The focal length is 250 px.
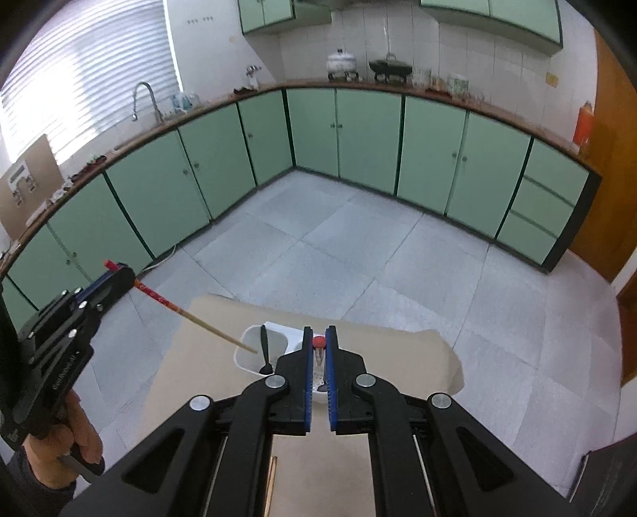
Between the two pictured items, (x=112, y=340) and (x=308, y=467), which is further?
(x=112, y=340)

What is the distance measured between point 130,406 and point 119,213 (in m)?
1.032

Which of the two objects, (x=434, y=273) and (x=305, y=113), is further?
(x=305, y=113)

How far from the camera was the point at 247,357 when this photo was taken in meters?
0.337

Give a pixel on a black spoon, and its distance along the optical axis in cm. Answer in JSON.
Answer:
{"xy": [264, 350], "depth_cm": 36.1}

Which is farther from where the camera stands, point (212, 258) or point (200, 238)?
point (200, 238)

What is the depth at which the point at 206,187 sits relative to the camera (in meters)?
1.407

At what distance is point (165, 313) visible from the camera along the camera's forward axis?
3.719ft

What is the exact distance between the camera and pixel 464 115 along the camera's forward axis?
0.900 meters

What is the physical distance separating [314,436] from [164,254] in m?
1.557

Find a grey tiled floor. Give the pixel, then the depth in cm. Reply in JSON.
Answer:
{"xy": [358, 255], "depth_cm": 130.8}

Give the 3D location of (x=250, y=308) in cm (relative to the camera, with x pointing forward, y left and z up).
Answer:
(52.0, 14.9, -8.3)

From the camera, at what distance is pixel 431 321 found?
3.314 feet

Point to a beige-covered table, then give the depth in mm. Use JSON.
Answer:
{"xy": [191, 370], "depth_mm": 428}

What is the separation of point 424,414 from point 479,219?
154.5 centimetres

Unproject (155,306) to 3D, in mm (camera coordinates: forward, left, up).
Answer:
(1171, 938, -201)

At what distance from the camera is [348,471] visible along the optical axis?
29.5 centimetres

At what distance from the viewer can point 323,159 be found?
1.763 m

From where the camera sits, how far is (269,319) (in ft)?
1.643

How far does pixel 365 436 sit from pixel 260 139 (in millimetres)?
1838
